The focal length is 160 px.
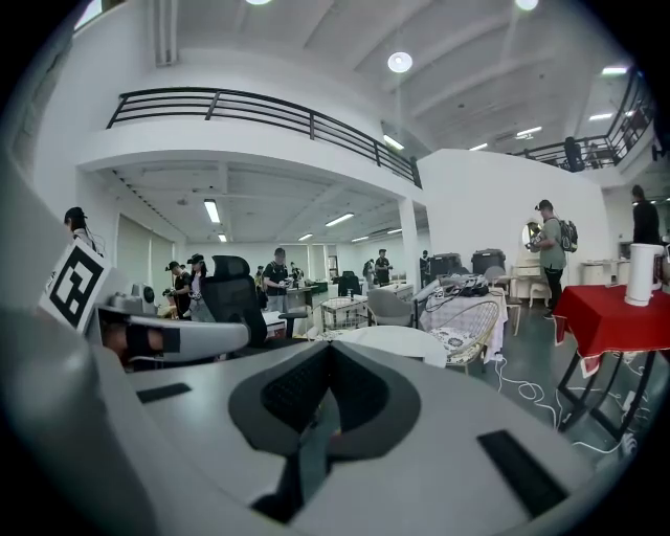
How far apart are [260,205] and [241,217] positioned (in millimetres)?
932

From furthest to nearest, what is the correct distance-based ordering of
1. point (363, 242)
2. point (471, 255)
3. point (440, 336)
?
point (363, 242)
point (471, 255)
point (440, 336)

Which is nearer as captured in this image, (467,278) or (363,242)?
(467,278)

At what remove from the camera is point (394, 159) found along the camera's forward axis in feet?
10.898

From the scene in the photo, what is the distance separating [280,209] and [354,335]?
156.79 inches

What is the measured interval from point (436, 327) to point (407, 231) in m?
2.420

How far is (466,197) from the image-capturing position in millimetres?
2662

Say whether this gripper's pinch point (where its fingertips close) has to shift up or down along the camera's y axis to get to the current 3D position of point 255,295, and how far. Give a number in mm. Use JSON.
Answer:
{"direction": "down", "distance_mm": 189}

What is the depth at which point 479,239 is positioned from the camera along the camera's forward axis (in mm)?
2516

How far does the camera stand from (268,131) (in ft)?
5.131

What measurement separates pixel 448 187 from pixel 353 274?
314.0 centimetres

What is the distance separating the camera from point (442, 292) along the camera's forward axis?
1.230 m

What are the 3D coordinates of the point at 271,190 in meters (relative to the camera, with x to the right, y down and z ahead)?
(-1.230, -1.507, 2.855)

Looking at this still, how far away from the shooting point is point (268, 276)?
8.692ft

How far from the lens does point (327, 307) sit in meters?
2.168

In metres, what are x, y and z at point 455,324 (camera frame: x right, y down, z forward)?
(1.017, 0.484, 1.090)

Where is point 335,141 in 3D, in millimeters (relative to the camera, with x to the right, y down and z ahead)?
(30, -2203, 2396)

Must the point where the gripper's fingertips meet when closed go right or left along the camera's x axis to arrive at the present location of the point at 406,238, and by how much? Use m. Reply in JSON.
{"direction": "right", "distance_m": 1.580}

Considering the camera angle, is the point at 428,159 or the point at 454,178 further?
the point at 428,159

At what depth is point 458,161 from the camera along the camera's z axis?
2642mm

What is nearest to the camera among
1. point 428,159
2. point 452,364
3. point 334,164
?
point 452,364

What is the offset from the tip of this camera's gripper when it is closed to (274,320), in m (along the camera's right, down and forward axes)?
(-0.657, 0.565, 1.570)

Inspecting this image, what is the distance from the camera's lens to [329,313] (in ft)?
7.007

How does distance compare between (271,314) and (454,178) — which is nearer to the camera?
(271,314)

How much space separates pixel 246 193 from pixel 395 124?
4630 mm

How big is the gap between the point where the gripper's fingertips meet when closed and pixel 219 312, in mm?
992

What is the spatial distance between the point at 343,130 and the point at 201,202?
10.686ft
